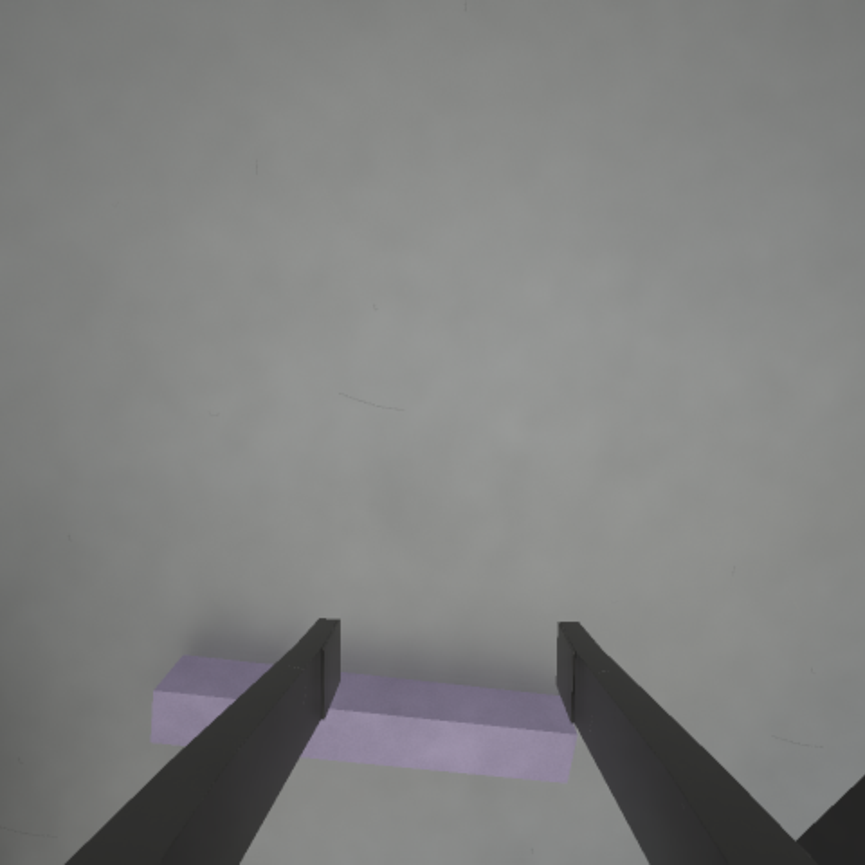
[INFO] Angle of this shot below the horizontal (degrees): 81°
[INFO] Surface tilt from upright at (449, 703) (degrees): 0°
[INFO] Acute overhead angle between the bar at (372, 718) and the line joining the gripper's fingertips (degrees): 8°
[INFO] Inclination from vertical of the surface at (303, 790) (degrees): 90°
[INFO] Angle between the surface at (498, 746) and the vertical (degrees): 90°
